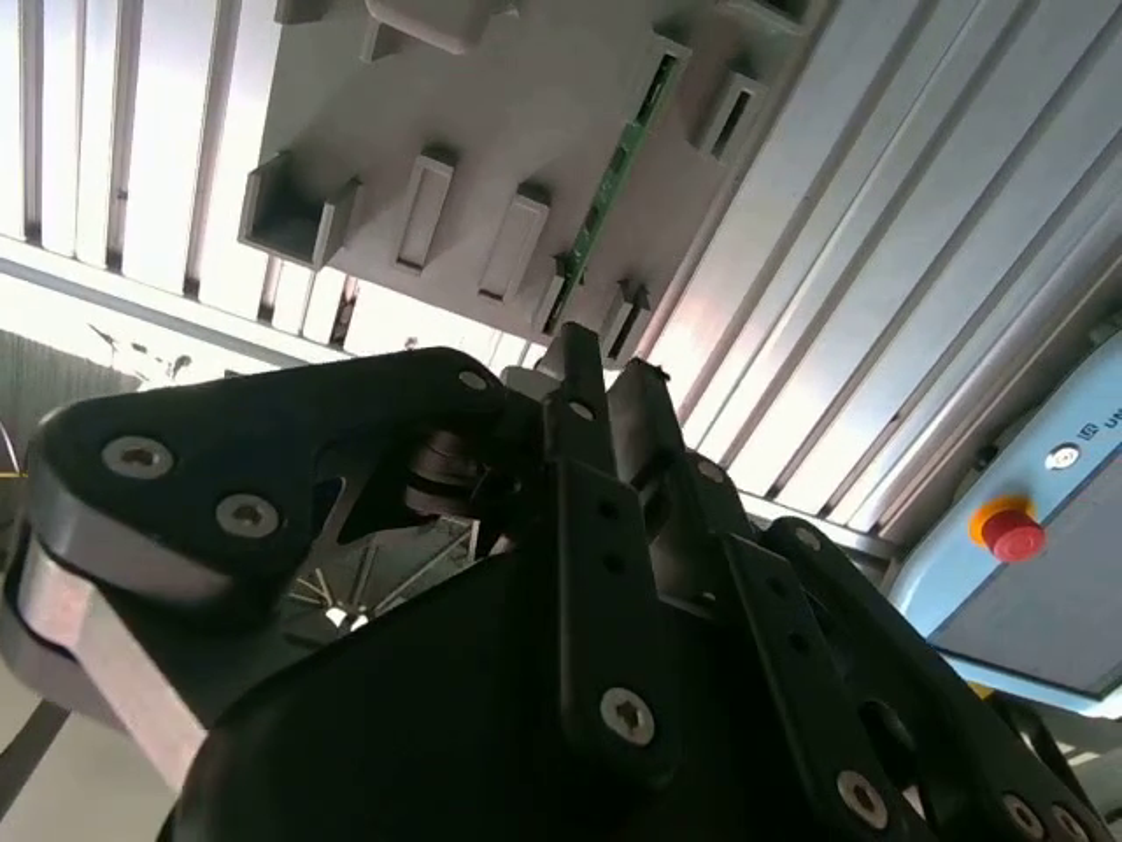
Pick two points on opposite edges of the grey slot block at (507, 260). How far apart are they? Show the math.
Real size ≈ 5.3 cm
Endpoints: (493, 297), (533, 198)
Size in pixels = sqrt((533 - 493)^2 + (297 - 198)^2) = 107 px
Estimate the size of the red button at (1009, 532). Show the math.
Real size ≈ 3.0 cm
Endpoints: (993, 516), (1033, 556)
Size in pixels = sqrt((1033 - 993)^2 + (556 - 516)^2) = 57 px
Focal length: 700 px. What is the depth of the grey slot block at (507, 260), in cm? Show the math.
Depth = focal length * real size / size in pixels = 700 * 5.3 / 107 = 34.7 cm
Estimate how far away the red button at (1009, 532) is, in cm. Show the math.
Depth = focal length * real size / size in pixels = 700 * 3.0 / 57 = 36.8 cm
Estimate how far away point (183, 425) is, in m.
0.080
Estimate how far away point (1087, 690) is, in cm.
49.0
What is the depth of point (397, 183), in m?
0.330
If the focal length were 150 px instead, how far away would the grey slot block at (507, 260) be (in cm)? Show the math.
Depth = focal length * real size / size in pixels = 150 * 5.3 / 107 = 7.4 cm
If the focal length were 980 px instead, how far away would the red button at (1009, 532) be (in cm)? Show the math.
Depth = focal length * real size / size in pixels = 980 * 3.0 / 57 = 51.6 cm
